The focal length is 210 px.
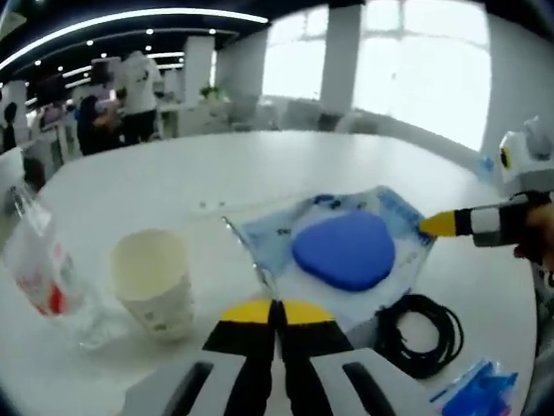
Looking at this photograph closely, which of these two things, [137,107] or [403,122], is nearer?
[137,107]

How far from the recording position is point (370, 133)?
7.635ft

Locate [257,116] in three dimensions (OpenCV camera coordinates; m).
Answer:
(-0.260, -1.199, 2.598)

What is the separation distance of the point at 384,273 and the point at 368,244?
32mm

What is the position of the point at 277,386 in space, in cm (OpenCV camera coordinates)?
(0.1, 13.7, 12.0)

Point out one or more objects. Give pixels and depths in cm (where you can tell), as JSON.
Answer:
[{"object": "paper cup", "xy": [154, 280], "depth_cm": 11.6}, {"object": "clear bottle", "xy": [42, 265]}, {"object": "blue packet", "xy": [481, 395]}, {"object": "white table", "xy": [197, 170], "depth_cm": 46.8}, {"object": "coiled black cable", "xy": [421, 335]}, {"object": "clear plastic bag", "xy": [386, 215]}]

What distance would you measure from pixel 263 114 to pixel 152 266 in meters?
2.776

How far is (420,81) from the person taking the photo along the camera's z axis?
1.597 metres

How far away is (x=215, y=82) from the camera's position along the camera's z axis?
16.824 feet

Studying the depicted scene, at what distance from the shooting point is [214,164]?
0.508m

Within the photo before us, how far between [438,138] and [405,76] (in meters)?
0.798

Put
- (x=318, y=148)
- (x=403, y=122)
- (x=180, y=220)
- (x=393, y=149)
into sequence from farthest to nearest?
(x=403, y=122) > (x=393, y=149) > (x=318, y=148) > (x=180, y=220)

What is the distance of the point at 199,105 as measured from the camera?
247.7 cm

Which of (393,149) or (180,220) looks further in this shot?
(393,149)

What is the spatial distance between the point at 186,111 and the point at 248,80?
243.5cm

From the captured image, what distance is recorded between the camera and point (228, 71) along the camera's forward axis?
15.961 feet

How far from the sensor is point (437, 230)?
0.169m

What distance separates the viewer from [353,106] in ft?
7.896
